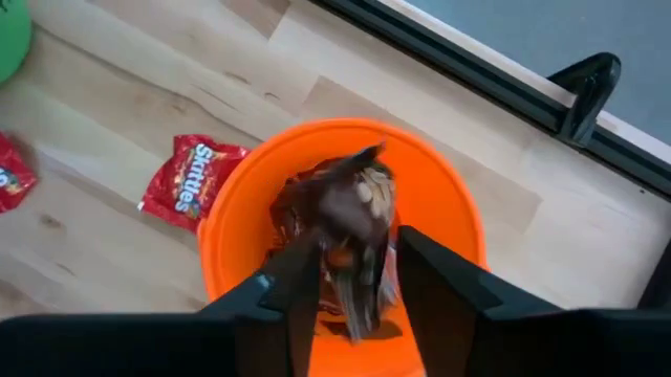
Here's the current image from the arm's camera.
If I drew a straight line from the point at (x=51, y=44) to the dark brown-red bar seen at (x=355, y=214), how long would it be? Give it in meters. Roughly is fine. approximately 0.34 m
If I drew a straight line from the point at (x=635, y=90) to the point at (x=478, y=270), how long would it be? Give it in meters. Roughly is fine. approximately 1.38 m
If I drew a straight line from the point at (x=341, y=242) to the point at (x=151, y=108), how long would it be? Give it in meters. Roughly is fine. approximately 0.25 m
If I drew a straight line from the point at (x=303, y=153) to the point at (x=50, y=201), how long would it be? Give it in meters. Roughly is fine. approximately 0.24 m
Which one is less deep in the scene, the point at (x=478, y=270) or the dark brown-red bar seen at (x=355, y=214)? the point at (x=478, y=270)
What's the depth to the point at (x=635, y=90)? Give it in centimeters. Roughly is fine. approximately 106 cm
